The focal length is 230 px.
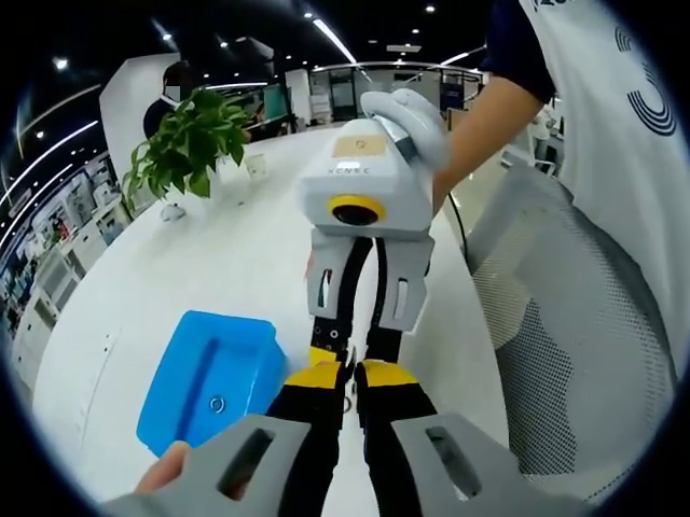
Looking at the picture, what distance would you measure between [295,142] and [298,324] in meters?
1.20

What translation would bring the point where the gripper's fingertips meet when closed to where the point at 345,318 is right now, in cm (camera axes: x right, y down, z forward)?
(-0.6, -1.9, 3.6)

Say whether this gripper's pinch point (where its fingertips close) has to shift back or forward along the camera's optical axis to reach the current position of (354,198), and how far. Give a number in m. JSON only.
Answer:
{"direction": "back", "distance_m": 0.018}

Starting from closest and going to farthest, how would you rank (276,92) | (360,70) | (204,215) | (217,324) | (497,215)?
1. (217,324)
2. (497,215)
3. (204,215)
4. (276,92)
5. (360,70)

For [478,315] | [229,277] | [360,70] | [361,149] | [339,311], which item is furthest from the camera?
[360,70]

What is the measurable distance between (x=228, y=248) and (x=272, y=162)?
62.3 centimetres

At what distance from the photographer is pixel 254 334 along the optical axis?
8.07 inches

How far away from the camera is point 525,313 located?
21.6 cm

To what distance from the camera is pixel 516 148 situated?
1558mm

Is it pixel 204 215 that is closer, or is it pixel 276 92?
pixel 204 215

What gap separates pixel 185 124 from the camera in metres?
0.38

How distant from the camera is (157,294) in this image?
0.31 m

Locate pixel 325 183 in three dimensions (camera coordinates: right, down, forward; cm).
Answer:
(-1.1, -3.4, 9.7)

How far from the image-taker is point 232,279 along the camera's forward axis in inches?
12.71

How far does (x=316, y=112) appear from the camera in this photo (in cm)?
548.2

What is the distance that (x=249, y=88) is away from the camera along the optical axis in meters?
3.85

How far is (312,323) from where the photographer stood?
0.831 ft

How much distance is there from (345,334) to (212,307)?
23.6cm

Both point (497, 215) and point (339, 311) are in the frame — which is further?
point (497, 215)

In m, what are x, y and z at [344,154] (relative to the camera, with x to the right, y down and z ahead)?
(-0.002, -0.048, 0.096)

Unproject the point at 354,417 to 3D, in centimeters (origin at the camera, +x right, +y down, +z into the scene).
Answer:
(0.4, 14.0, 16.8)

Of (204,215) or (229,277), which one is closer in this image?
(229,277)

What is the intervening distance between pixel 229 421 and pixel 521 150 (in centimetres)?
251.1

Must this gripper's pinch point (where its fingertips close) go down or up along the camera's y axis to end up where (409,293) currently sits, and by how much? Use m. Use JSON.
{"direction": "up", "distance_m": 0.037}

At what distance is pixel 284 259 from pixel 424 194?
0.937ft

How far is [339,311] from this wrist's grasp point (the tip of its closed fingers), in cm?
4.4

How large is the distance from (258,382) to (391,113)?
0.685 ft
